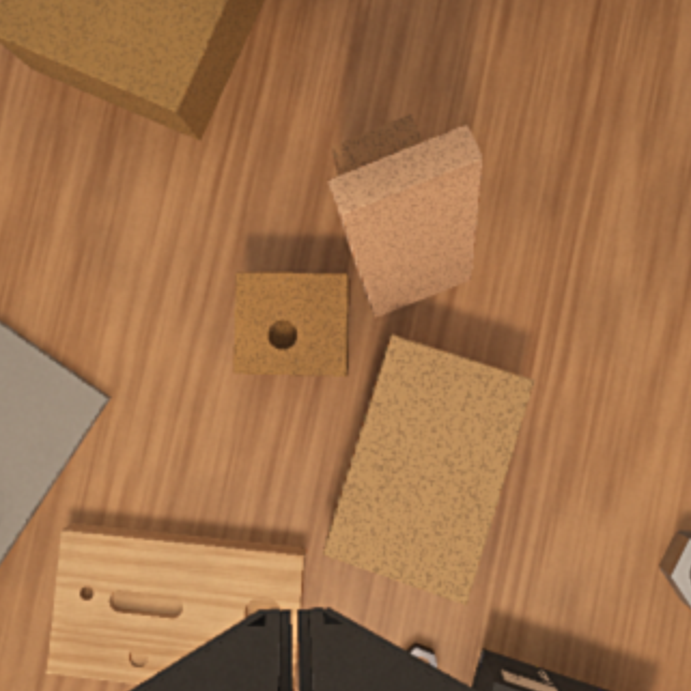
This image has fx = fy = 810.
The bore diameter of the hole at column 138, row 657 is 0.4 inches.
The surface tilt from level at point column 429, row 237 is 77 degrees.
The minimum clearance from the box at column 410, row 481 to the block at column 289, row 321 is 0.7 inches.
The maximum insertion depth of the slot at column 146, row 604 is 0.3 inches.
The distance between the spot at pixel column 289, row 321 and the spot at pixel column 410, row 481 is 4.2 inches.
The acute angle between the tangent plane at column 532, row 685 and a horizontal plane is 89 degrees.
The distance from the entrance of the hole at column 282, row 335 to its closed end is 0.6 inches.
